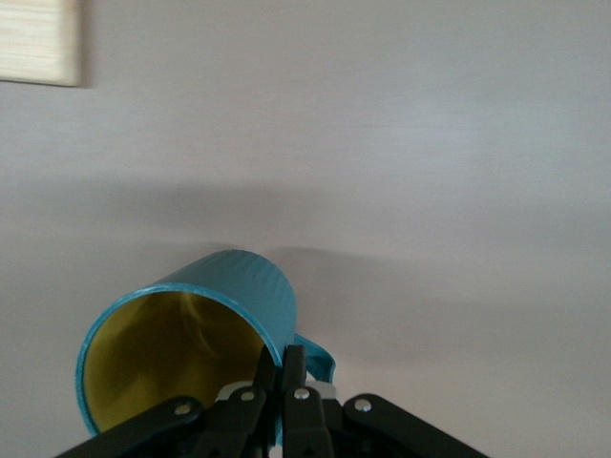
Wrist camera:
distance from camera to the cup at <196, 334> (cm)?

23.3

Camera distance of point <513, 315> (cm)?

27.3

Estimate the distance that separates point <30, 104> and the cup at <196, 334>. Measure in cm.

19.7

In this photo, does point <148, 384> lie less than 10 centimeters from the point the shot was taken from? Yes or no?

No.

How much distance separates the camera from point <30, 104> (cm)?

25.4

Point <120, 167> vs point <271, 291>: is the first one nearer the camera? Yes or no?

No.

Depth of point <526, 24> from the viewer (cm)?

23.7

For this image, determine the depth of point <309, 201>. Measure in cm.

26.2

